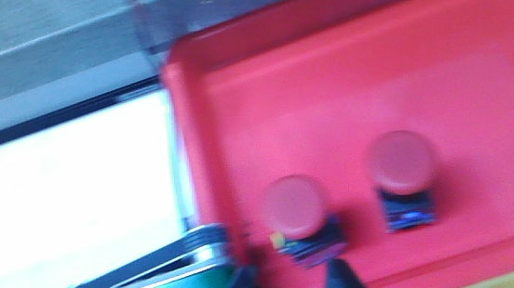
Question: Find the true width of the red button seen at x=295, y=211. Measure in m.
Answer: about 0.035 m

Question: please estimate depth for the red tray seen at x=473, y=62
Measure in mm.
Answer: about 352 mm

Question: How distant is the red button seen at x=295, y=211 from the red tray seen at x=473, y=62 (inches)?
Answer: about 7.9 in

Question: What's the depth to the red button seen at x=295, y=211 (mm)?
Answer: about 249 mm

